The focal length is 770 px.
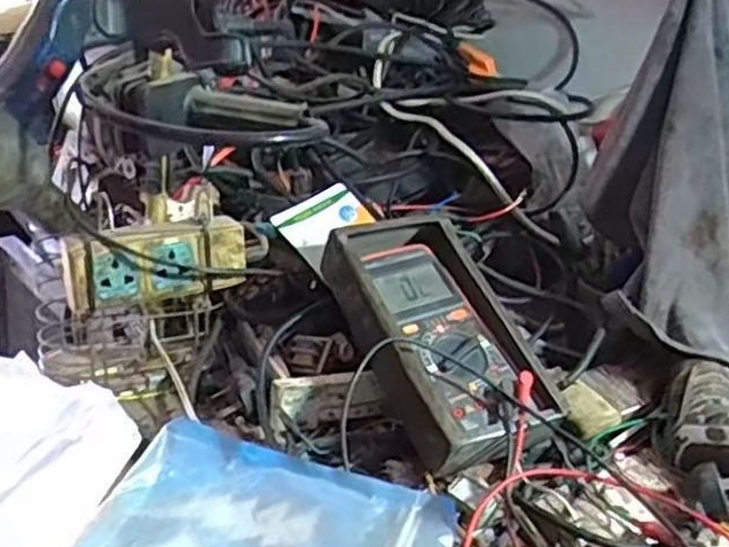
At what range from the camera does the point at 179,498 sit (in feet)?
1.54

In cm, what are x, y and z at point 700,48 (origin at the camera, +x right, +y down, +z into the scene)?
(30.9, -20.7, 71.0)

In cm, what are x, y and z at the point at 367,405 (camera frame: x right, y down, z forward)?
(0.2, 10.7, 62.6)

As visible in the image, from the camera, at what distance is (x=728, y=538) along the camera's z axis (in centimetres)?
48.6

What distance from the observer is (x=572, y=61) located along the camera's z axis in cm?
127.5

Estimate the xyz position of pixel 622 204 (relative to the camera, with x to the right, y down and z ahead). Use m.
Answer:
(0.250, -0.066, 0.746)

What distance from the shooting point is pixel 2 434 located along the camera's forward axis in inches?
16.43

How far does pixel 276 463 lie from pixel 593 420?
276 millimetres

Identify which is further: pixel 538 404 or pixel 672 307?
pixel 672 307

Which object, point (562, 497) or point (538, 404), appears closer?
point (562, 497)

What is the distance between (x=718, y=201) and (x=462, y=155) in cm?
27.0

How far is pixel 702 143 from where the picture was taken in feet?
2.28

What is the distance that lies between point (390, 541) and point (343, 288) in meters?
0.23

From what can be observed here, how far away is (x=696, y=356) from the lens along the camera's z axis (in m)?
0.64

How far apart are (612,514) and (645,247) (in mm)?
283

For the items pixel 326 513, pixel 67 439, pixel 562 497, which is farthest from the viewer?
pixel 562 497

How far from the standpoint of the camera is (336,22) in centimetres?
107.8

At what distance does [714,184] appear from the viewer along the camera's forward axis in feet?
2.36

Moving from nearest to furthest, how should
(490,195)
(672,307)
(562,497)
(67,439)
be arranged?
(67,439)
(562,497)
(672,307)
(490,195)

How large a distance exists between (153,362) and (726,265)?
1.709 ft

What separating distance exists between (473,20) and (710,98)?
1.942 feet

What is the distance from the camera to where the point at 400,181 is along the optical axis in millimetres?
899

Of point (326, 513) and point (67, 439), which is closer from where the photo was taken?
point (67, 439)
